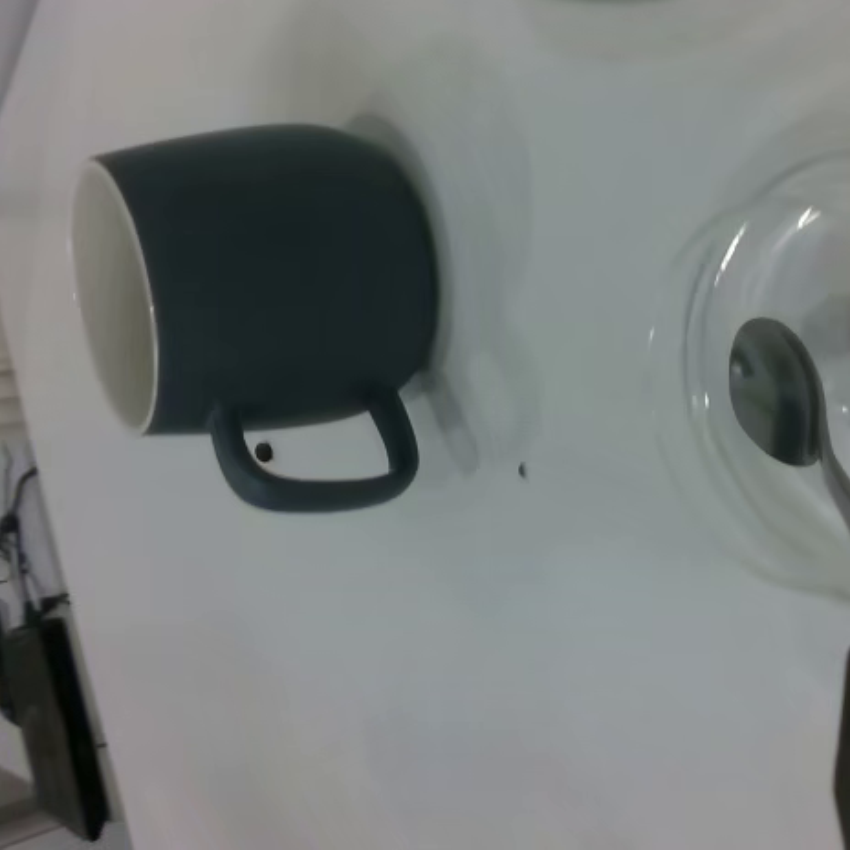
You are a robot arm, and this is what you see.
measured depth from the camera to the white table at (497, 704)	365 millimeters
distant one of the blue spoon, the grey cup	the grey cup
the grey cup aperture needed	112 millimeters
